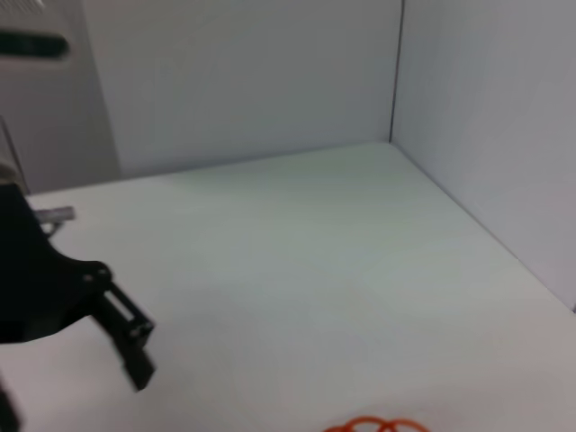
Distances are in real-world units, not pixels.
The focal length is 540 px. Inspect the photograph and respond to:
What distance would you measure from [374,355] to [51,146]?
2.632ft

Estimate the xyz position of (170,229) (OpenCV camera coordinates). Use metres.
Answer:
(-0.143, 0.015, 0.633)

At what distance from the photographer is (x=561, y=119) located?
482 mm

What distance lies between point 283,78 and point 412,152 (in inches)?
8.03

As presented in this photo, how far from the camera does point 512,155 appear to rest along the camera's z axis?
552mm

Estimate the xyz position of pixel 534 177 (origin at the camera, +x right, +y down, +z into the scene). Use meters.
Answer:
(0.230, -0.038, 0.527)

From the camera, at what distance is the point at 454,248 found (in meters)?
0.587

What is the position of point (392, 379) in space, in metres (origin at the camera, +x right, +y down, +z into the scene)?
(0.081, 0.133, 0.448)

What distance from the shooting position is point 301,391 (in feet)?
1.451

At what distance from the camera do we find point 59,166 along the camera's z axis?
1048 millimetres

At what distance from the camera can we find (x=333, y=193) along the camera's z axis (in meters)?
0.688

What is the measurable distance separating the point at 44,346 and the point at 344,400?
10.67 inches

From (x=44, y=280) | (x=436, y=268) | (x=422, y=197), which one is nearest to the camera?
(x=44, y=280)

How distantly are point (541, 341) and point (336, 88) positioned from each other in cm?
42.2

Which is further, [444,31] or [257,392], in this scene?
[444,31]

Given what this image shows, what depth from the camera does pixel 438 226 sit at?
62.3 centimetres

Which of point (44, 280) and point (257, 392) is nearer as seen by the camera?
point (44, 280)

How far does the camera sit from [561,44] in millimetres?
466

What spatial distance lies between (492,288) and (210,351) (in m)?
0.277

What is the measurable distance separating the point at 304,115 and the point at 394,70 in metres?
0.139

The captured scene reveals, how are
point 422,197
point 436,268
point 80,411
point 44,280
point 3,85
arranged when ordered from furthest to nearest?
point 3,85
point 422,197
point 436,268
point 80,411
point 44,280

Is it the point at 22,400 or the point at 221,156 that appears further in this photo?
the point at 221,156

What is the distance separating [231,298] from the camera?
534mm
